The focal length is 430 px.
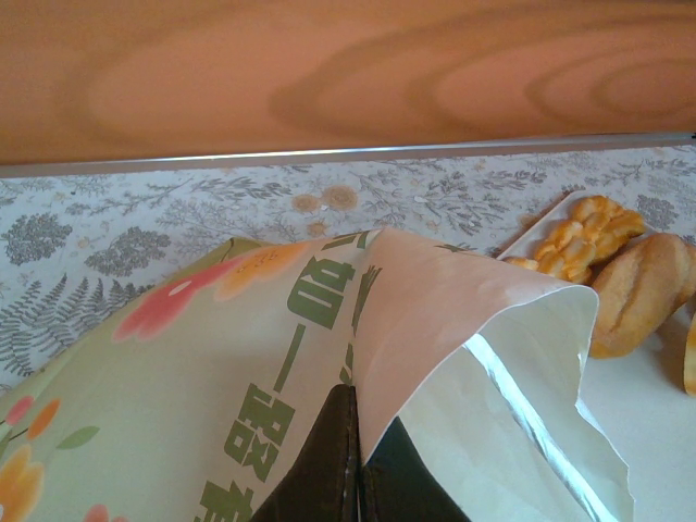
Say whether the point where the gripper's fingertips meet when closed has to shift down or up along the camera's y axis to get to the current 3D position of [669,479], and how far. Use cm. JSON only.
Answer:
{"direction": "down", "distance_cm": 13.9}

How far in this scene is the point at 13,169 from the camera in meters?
0.453

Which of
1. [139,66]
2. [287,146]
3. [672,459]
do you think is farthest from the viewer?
[287,146]

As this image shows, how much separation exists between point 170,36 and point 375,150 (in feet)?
0.858

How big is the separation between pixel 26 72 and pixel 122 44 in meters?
0.096

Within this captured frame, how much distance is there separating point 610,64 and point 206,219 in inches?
21.66

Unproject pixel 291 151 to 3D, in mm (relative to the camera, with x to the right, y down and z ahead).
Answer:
(-70, -134, 528)

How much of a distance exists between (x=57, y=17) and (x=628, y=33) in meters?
0.629

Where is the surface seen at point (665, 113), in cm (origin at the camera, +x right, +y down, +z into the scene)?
(48.7, -22.5, 64.6)

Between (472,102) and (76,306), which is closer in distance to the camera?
(76,306)

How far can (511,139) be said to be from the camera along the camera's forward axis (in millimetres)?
604

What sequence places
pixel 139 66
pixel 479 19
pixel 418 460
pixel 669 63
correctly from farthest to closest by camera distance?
pixel 669 63
pixel 479 19
pixel 139 66
pixel 418 460

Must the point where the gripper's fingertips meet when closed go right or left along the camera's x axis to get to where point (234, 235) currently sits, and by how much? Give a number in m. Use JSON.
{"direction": "left", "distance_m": 0.117}

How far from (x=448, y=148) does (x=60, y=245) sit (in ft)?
1.512

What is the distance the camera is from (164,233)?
1.381 ft

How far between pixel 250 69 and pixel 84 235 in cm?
24.0

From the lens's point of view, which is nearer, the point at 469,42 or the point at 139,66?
the point at 139,66

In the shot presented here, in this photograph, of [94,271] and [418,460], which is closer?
[418,460]

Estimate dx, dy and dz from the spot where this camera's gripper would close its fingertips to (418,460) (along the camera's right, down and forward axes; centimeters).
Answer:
(0.8, -0.4, -3.4)

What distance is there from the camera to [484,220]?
1.589 feet

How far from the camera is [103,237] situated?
16.08 inches

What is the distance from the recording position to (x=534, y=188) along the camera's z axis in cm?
52.8

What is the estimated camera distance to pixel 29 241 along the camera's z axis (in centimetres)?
39.5

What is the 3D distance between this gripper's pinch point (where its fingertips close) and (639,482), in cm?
35.0

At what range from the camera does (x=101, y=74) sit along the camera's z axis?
0.422 metres

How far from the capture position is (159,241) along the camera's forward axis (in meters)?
0.414

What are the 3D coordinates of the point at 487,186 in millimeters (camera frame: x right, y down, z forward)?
(171, -90, 521)
